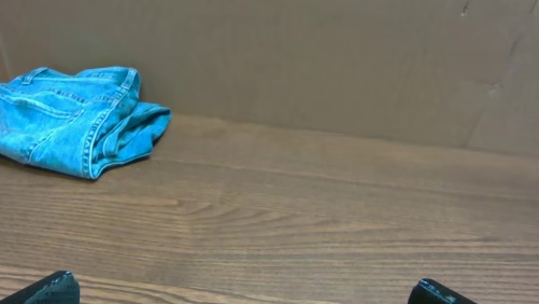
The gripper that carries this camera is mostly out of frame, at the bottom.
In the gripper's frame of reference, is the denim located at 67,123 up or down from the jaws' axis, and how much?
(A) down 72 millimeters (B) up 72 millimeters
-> (A) down 72 millimeters
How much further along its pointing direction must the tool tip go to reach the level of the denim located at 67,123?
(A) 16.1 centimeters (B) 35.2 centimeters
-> (B) 35.2 centimeters
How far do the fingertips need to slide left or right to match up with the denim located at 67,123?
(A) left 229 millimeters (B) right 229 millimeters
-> (A) left 229 millimeters
